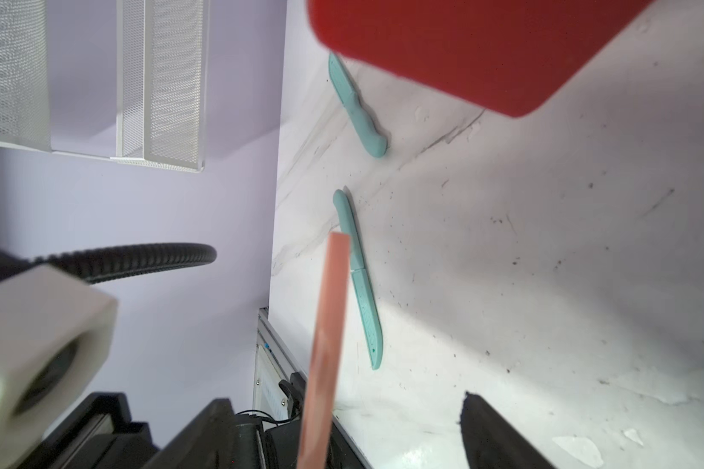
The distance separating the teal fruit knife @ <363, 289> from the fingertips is 17.8 cm.
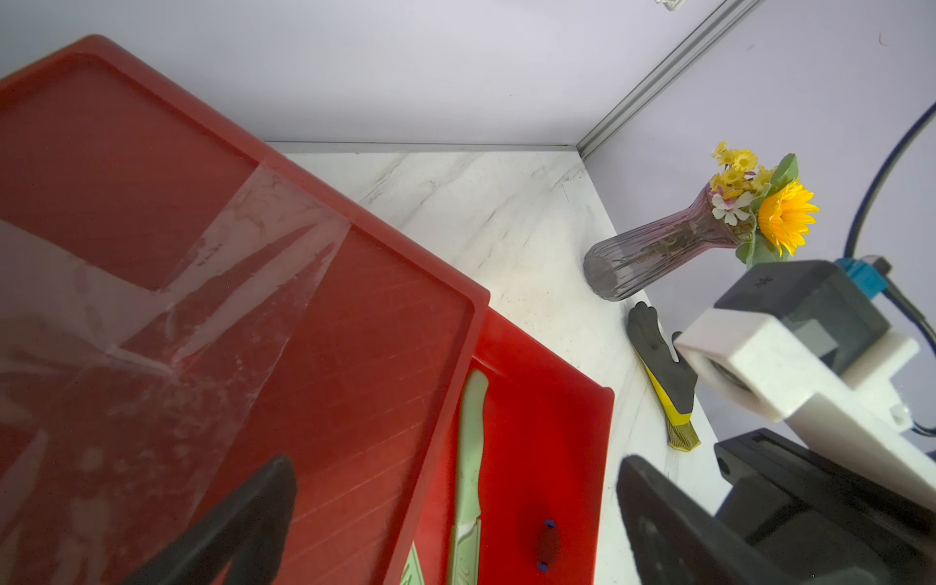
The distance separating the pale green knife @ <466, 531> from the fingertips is 14.8 cm.
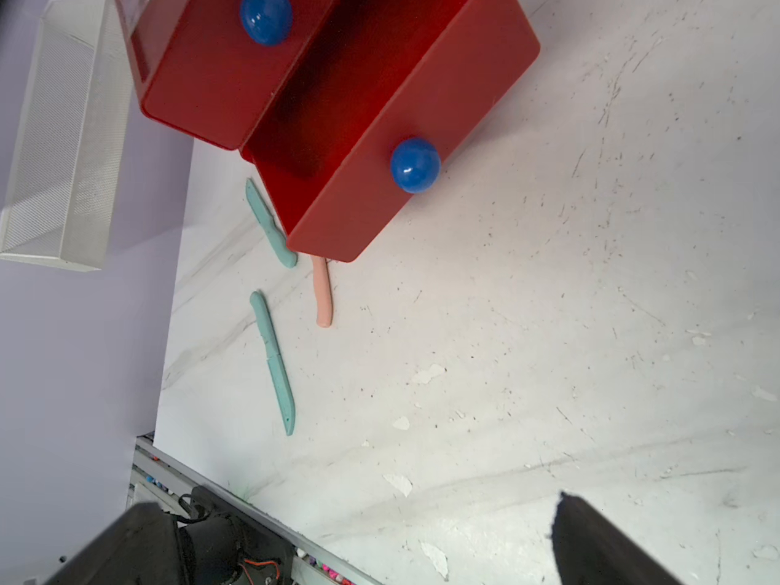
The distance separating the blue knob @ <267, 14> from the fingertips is 25.1 cm.
